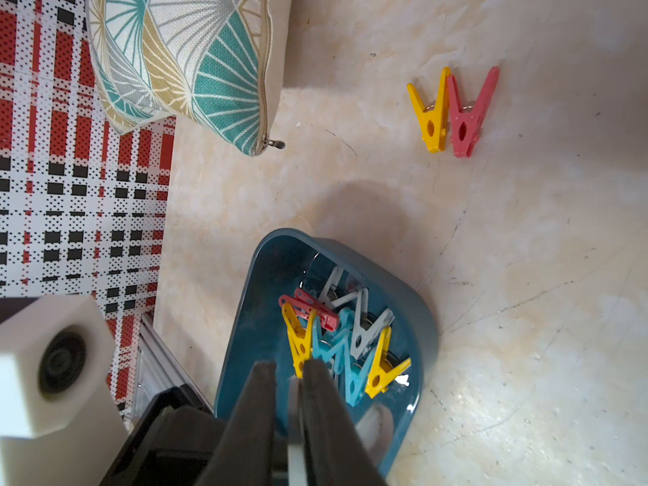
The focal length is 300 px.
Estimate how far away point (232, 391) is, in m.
0.32
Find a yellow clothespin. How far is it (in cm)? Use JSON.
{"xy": [432, 120], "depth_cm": 21.7}
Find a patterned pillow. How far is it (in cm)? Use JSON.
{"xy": [188, 11], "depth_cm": 22.1}
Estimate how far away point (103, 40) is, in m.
0.30
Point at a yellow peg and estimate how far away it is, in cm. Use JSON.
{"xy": [298, 335], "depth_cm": 26.8}
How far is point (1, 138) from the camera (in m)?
0.44
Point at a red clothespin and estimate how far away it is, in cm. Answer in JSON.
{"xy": [301, 302], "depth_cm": 27.1}
